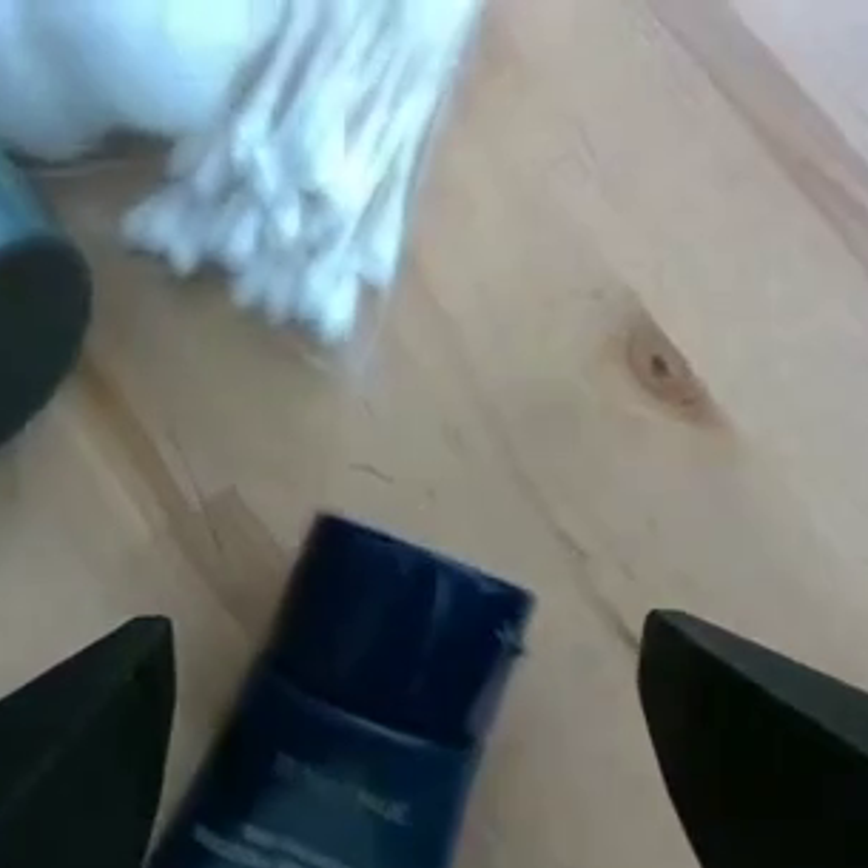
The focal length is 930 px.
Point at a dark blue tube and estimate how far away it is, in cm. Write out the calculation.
Pixel: (303, 858)
Edge pixels: (207, 765), (455, 838)
Size in pixels = √((455 - 207)² + (838 - 765)²) = 259 px
True size ≈ 2.9 cm
Depth = focal length × true size / size in pixels = 930 × 2.9 / 259 = 10.4 cm
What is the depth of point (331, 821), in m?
0.10
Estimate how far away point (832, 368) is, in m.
0.14
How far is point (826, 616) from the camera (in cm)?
12.8
